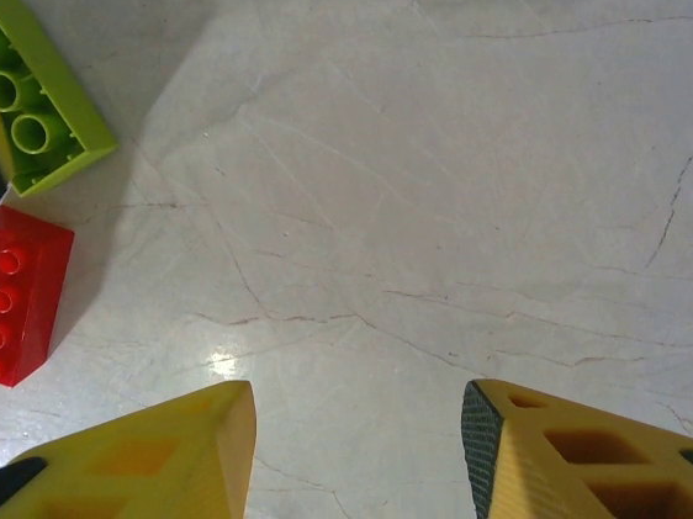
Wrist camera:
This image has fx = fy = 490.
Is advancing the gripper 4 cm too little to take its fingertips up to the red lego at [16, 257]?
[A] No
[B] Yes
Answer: B
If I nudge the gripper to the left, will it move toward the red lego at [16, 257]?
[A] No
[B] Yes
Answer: B
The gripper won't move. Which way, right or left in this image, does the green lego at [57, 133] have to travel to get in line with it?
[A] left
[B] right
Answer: B
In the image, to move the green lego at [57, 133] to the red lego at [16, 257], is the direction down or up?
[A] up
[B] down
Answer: B
